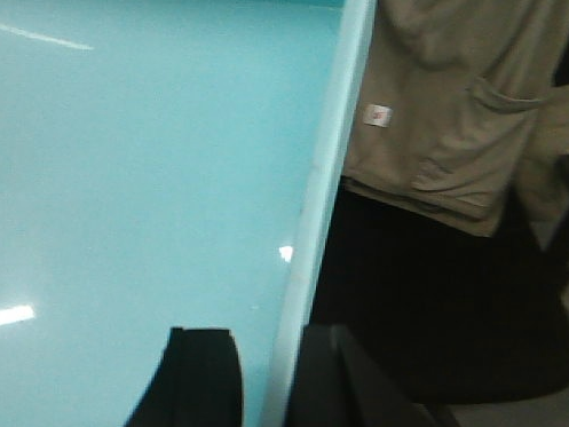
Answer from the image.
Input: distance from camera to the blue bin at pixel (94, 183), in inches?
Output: Approximately 8.4 inches.
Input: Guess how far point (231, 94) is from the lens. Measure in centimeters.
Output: Point (231, 94) sits about 21.8 centimeters away.
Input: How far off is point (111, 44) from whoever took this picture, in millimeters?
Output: Looks like 221 millimeters.
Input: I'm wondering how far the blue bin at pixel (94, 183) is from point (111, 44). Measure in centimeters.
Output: I'd say 5.7 centimeters.
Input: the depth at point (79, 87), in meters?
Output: About 0.219 meters.
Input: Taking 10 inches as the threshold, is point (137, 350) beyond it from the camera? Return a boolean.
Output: False
